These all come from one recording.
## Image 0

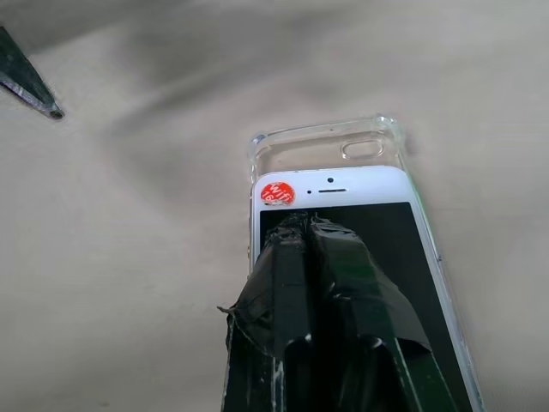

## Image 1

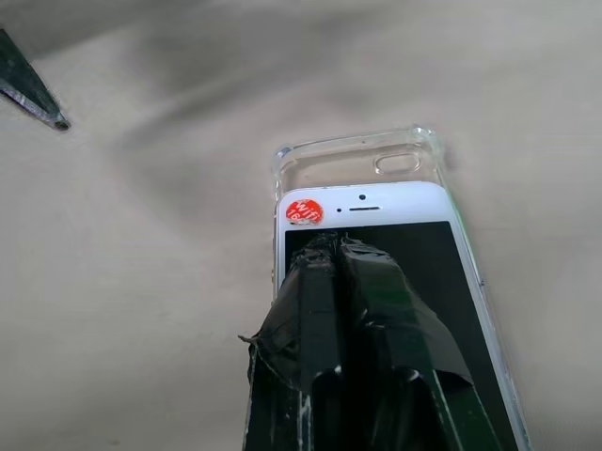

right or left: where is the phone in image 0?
Right.
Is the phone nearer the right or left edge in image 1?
Right.
